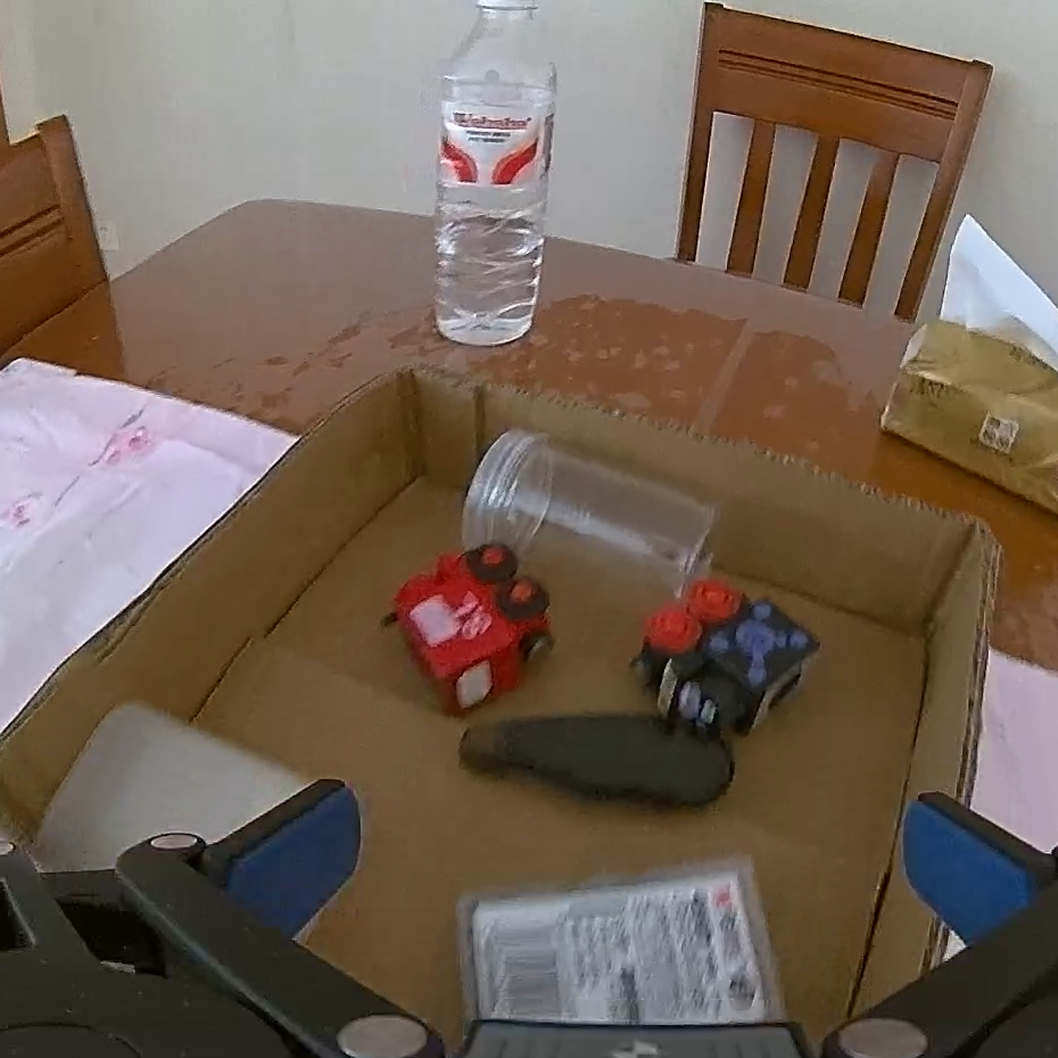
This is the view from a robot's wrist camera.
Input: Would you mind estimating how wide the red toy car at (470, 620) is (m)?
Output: 0.05 m
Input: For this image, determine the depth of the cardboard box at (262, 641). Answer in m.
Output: 0.30 m
